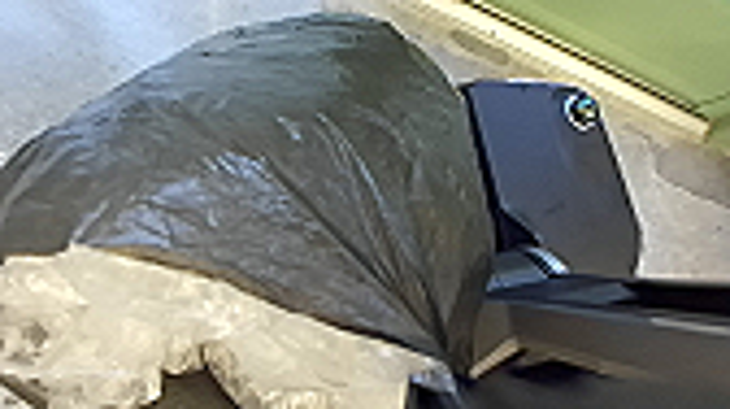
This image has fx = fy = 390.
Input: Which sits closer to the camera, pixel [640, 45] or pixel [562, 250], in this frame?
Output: pixel [562, 250]
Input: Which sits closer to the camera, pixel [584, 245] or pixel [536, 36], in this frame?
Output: pixel [584, 245]
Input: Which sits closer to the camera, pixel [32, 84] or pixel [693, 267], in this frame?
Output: pixel [32, 84]
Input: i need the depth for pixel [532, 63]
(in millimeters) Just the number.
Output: 955
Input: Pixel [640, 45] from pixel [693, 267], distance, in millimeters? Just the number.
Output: 622
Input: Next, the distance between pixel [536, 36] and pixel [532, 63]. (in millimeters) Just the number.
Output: 74
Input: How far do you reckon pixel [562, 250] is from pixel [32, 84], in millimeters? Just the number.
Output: 851
